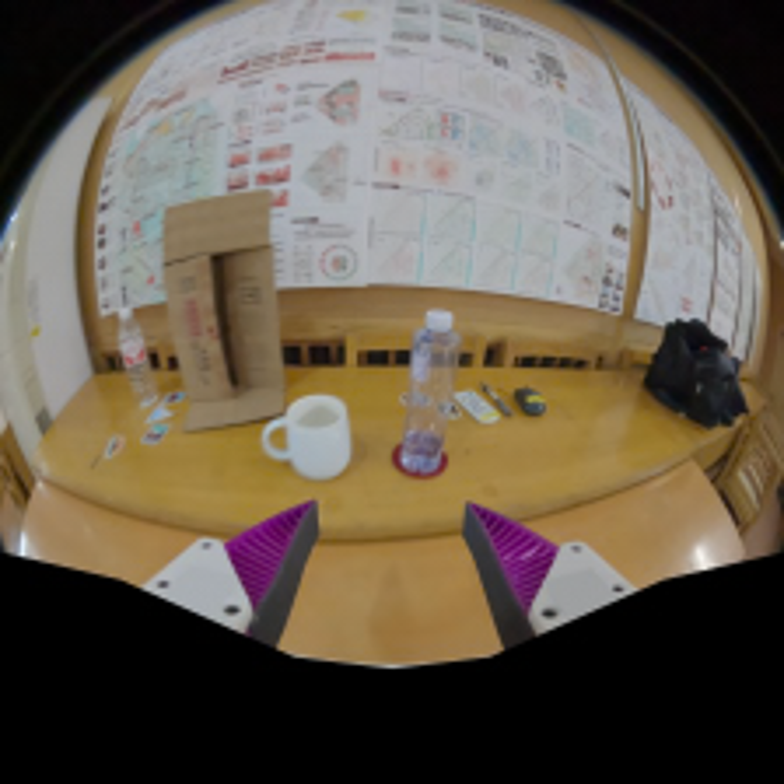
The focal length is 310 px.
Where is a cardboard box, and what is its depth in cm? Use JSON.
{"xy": [218, 274], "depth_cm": 47.9}
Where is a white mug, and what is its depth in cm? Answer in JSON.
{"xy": [320, 435], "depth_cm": 37.8}
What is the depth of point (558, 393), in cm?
69.3
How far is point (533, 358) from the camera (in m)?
0.84
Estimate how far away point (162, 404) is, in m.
0.54
